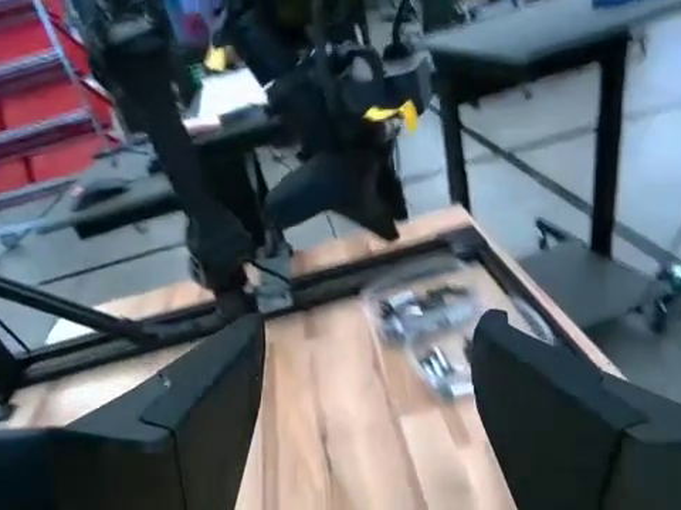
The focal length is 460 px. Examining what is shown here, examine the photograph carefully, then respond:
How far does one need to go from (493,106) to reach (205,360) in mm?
4040

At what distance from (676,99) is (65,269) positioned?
13.283 ft

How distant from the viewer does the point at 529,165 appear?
8.858ft

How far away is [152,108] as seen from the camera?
0.527m

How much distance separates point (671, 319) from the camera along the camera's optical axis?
1.476m

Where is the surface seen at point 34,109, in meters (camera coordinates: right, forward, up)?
(-2.049, 2.967, 0.975)

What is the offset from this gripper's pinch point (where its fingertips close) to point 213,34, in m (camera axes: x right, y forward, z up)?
(-0.102, 0.231, 0.185)

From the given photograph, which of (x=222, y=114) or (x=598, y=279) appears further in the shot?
(x=598, y=279)

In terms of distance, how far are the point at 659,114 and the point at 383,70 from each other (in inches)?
129.37

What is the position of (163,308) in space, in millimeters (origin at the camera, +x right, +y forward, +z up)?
(-302, 773, -91)

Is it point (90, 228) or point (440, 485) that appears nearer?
point (440, 485)

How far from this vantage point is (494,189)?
255.3 cm

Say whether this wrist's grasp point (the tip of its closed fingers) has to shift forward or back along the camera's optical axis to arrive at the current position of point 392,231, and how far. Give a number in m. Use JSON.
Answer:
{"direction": "forward", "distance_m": 0.281}

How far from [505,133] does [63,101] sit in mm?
3010

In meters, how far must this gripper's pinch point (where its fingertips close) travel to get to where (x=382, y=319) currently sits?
0.511

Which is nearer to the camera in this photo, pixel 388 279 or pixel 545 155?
pixel 388 279

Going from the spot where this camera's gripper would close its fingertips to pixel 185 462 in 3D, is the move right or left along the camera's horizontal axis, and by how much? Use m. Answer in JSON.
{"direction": "left", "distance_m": 0.026}

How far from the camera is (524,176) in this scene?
2.604 metres

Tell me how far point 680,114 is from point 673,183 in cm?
93.9

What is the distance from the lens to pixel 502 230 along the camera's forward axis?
2.166 metres

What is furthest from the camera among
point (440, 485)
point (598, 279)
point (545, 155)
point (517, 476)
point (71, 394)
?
point (545, 155)

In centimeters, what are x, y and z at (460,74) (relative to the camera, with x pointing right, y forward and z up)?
(31.1, 120.3, 47.1)

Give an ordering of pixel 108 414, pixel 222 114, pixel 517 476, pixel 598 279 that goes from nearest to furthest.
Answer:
pixel 108 414, pixel 517 476, pixel 222 114, pixel 598 279

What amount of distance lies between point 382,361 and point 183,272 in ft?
6.906

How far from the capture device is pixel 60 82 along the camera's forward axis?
293.6 cm

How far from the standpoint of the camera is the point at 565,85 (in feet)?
12.388

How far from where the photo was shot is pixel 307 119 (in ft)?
1.110
